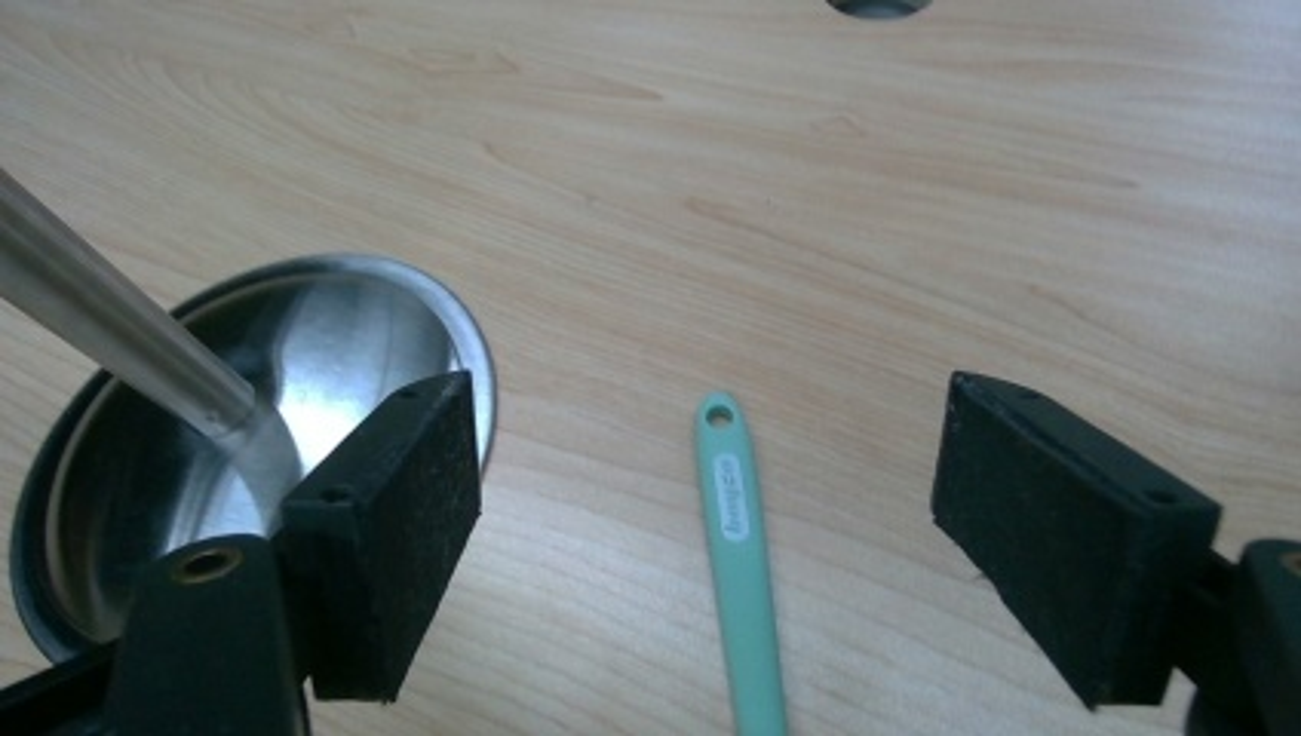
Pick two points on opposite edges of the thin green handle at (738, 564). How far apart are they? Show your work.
Actual size ≈ 1.4 cm
Endpoints: (712, 568), (767, 561)
Size in pixels = √((767 - 712)² + (568 - 561)²) = 55 px
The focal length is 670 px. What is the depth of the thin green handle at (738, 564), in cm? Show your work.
Depth = focal length × actual size / size in pixels = 670 × 1.4 / 55 = 17.1 cm
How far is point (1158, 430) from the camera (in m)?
0.177
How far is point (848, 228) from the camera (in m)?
0.228
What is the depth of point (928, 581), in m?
0.163
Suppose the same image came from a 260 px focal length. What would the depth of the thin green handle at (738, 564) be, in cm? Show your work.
Depth = focal length × actual size / size in pixels = 260 × 1.4 / 55 = 6.6 cm
